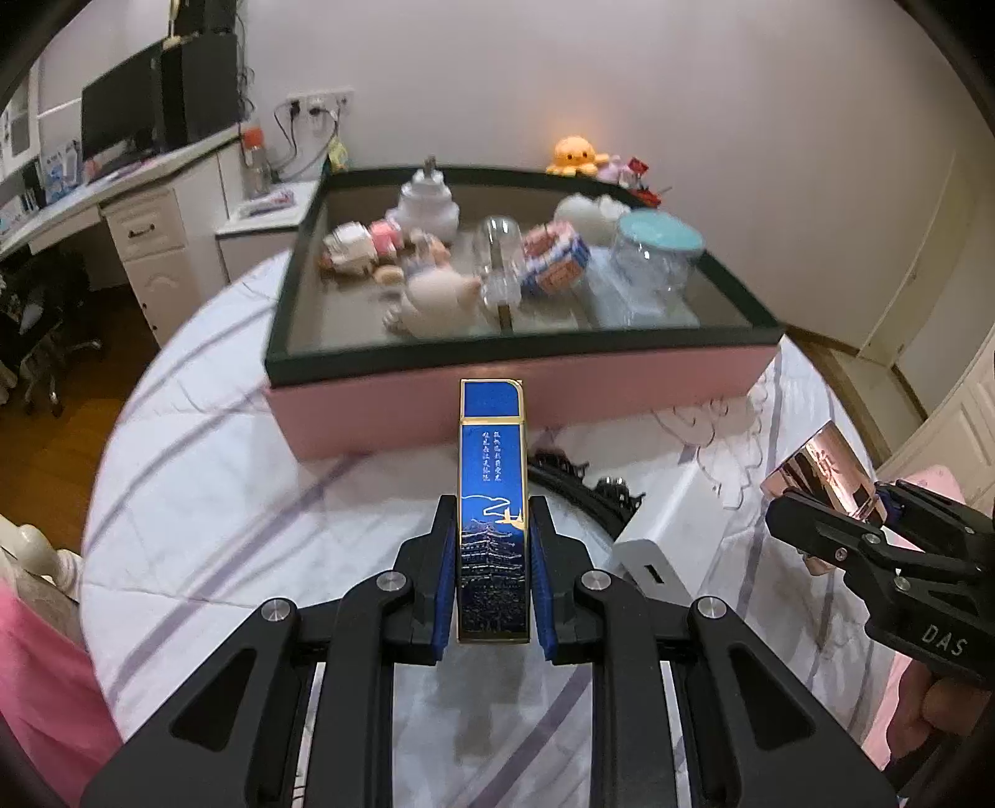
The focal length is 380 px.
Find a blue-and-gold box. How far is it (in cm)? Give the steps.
Position in the image: (492, 573)
Edges: (459, 511), (526, 510)
Apparent size = √((526 - 459)² + (511 - 510)²) = 67 px
Actual size ≈ 1.9 cm
Depth = focal length × actual size / apparent size = 380 × 1.9 / 67 = 10.8 cm
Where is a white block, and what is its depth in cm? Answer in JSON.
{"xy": [668, 545], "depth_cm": 11.9}
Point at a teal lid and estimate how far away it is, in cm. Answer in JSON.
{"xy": [654, 228], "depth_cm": 20.9}
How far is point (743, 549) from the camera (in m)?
0.15
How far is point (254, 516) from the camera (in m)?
0.13
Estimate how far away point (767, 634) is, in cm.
12.0
